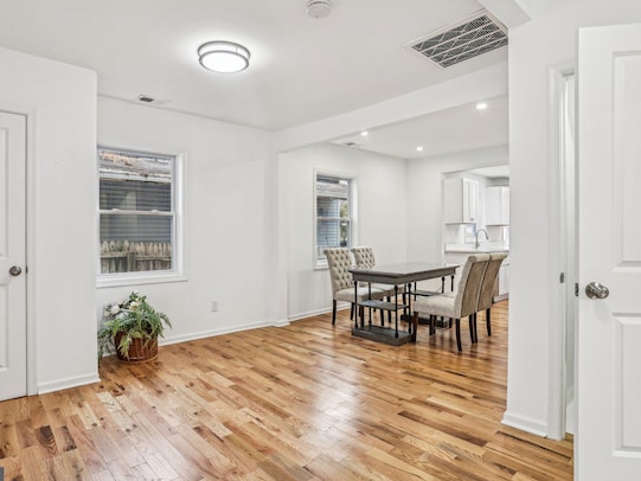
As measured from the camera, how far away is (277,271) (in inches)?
203

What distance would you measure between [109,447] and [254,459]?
0.84m

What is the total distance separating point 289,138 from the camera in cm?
505

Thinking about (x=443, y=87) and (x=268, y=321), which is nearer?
(x=443, y=87)

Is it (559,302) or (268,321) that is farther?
(268,321)

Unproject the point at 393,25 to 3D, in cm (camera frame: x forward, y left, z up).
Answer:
(262, -47, 140)

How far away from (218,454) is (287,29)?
2.63 meters

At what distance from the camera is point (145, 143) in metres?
4.08

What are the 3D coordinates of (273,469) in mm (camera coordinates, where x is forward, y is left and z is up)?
(2022, 243, -1167)

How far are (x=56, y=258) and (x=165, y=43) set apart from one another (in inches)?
72.5

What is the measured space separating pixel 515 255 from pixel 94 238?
3173 millimetres

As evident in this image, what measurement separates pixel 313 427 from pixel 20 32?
3.23 metres

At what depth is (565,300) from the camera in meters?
2.48

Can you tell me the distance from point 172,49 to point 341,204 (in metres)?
4.01

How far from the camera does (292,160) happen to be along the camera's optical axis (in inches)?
219

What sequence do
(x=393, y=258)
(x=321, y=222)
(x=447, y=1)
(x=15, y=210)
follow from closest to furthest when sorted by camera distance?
(x=447, y=1) → (x=15, y=210) → (x=321, y=222) → (x=393, y=258)

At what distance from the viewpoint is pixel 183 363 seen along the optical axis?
3.66 m

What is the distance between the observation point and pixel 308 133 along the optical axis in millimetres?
4797

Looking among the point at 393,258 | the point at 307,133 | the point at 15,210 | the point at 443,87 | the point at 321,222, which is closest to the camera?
the point at 15,210

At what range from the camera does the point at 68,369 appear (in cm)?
308

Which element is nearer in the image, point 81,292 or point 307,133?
point 81,292

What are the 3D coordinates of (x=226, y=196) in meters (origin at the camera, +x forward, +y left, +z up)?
(4.79, 1.14, 0.54)

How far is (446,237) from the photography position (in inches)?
287
